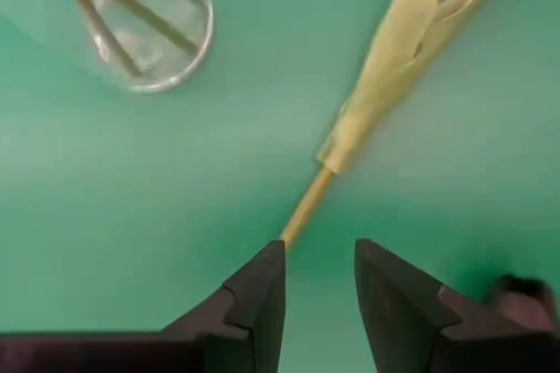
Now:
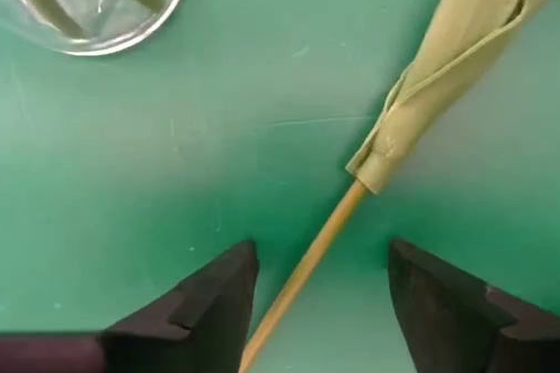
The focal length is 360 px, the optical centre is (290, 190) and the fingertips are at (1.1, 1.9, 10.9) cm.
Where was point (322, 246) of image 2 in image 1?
[297, 222]
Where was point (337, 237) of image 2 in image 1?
[311, 213]
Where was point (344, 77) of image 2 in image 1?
[313, 102]
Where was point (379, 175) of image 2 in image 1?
[339, 160]
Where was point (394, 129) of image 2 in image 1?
[347, 128]
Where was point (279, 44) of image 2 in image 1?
[272, 81]
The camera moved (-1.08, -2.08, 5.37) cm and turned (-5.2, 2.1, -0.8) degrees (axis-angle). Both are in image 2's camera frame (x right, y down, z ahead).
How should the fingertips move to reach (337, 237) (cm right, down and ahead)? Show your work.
In image 1: (311, 213)
Lens distortion: small
Without the rotation = (311, 213) rotated by (5.2, -2.1, 0.8) degrees = (298, 180)
Shift in y = 180 - 237 = -57 px
Pixels from centre = 180 - 190 = -10 px
Depth = (focal length · move down - pixels from centre · move ahead) / shift = (360 · (-2.08) - (-10) · 5.37) / (-57) = (-748.8 - (-53.7)) / (-57) = -695.1 / (-57) = 12.2 cm
Right of the camera = (x - centre x) · depth / focal length = (337 - 290) · 12.2 / 360 = 1.6 cm
Down from the camera = (y - centre y) · depth / focal length = (237 - 190) · 12.2 / 360 = 1.6 cm
From the fingertips = (right, down, depth) - fingertips = (1.6, 1.6, 12.2) - (1.1, 1.9, 10.9) = (0.5, -0.3, 1.3) cm
Would closing now pinch that exact spot? maybe
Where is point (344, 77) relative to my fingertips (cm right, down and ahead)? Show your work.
In image 1: (313, 102)
Lens distortion: small
Without the rotation = (313, 102) rotated by (5.2, -2.1, 0.8) degrees = (302, 67)
Shift in x = 302 - 344 = -42 px
Pixels from centre = 302 - 290 = 12 px
Depth = (focal length · move right - pixels from centre · move ahead) / shift = (360 · (-1.08) - 12 · 5.37) / (-42) = (-388.8 - 64.44) / (-42) = -453.24 / (-42) = 10.8 cm
Right of the camera = (x - centre x) · depth / focal length = (344 - 290) · 10.8 / 360 = 1.6 cm
Down from the camera = (y - centre y) · depth / focal length = (77 - 190) · 10.8 / 360 = -3.4 cm
From the fingertips = (right, down, depth) - fingertips = (1.6, -3.4, 10.8) - (1.1, 1.9, 10.9) = (0.5, -5.3, -0.1) cm
Would closing now pinch that exact spot? no
